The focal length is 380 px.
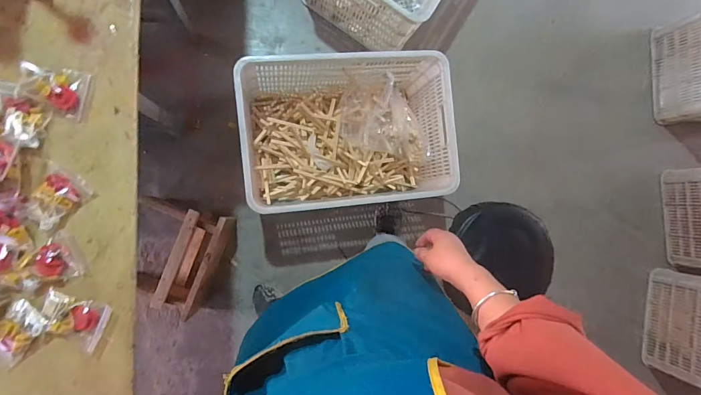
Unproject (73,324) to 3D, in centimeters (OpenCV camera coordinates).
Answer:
(-40.1, 18.4, 55.1)

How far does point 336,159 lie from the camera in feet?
4.21

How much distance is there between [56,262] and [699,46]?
2145 millimetres

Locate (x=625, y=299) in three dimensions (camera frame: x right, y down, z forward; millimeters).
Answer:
(1261, 468, 1744)

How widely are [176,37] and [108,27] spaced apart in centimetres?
71.7

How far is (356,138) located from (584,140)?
4.096 feet

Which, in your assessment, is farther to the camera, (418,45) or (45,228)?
(418,45)

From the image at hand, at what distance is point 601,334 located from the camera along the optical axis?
1.78 metres

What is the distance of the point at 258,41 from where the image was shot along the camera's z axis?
4.573 ft

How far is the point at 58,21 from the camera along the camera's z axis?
562 mm

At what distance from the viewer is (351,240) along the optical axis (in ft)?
4.67

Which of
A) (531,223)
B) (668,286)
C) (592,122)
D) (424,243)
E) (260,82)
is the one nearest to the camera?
(424,243)

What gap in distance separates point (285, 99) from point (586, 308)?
1.68 meters

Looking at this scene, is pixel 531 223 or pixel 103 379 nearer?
pixel 103 379

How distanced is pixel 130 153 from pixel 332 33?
3.320 feet

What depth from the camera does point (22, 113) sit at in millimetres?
535

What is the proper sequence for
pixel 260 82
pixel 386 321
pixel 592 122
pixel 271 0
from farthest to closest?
1. pixel 592 122
2. pixel 271 0
3. pixel 260 82
4. pixel 386 321

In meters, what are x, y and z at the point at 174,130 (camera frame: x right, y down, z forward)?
(-0.610, -0.231, 1.320)

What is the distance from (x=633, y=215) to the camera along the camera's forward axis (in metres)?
1.76

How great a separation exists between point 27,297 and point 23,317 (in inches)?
1.12

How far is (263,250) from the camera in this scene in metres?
1.37

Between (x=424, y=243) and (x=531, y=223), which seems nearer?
(x=424, y=243)

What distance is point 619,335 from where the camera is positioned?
174.4 centimetres
